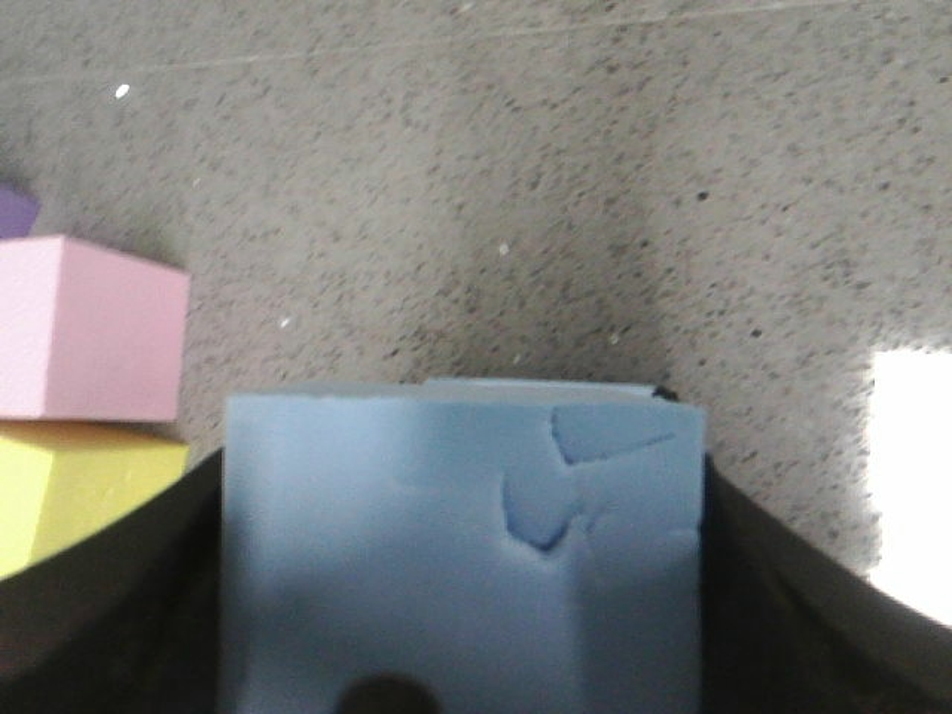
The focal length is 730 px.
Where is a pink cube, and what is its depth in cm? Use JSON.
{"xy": [91, 313], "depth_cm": 25.7}
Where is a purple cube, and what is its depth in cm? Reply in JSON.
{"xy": [18, 208], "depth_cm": 33.3}
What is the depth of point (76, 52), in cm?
34.9
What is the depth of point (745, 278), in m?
0.23
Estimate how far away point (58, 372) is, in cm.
24.4
